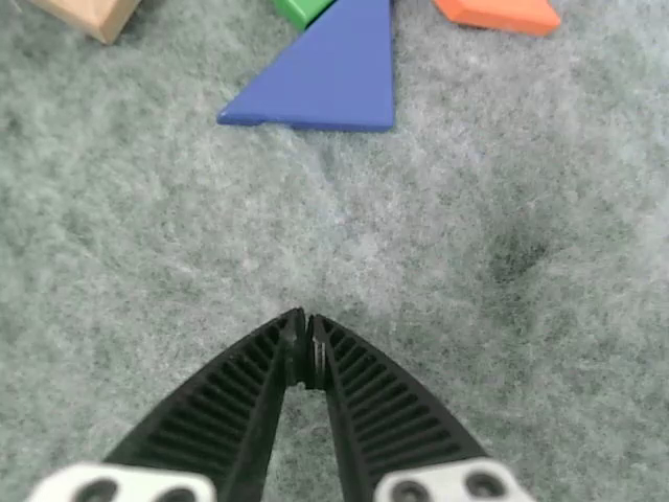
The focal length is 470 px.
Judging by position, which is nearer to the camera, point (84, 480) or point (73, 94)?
point (84, 480)

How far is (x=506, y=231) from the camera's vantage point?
148 mm

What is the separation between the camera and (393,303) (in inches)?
5.49

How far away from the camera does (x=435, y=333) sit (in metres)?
0.141

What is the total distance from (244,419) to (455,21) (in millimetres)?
126

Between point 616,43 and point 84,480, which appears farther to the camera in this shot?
point 616,43

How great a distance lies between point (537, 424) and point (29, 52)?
17.8 centimetres

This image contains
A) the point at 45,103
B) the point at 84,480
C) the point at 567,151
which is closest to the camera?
the point at 84,480

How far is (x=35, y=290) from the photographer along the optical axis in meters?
0.121

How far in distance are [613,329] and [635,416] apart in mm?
29

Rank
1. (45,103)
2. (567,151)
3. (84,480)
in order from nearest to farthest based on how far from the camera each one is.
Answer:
(84,480) → (45,103) → (567,151)

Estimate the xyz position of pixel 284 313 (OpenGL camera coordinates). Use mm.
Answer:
(-16, -17, -127)

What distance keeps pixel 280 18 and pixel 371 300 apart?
0.086m

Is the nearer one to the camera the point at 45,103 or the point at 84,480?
the point at 84,480

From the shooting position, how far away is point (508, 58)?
150 mm

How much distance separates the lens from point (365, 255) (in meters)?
0.138

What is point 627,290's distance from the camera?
0.153 meters

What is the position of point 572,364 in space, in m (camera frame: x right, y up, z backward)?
(0.071, -0.035, -0.148)

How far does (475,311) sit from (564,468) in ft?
0.185

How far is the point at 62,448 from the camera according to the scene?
121 mm

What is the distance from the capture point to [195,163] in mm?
130

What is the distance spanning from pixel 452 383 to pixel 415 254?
1.57 inches

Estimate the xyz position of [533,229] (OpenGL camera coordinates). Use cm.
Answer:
(6.0, 0.7, -14.9)
